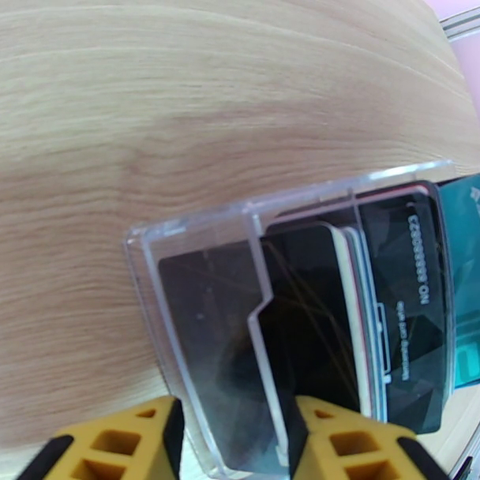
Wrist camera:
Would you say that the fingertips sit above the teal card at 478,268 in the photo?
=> no
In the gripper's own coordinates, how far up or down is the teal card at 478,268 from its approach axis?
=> up: 0.032 metres
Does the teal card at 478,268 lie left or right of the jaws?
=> right
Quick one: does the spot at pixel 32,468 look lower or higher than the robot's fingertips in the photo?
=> lower
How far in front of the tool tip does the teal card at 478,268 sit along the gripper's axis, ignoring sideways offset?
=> approximately 0.023 metres
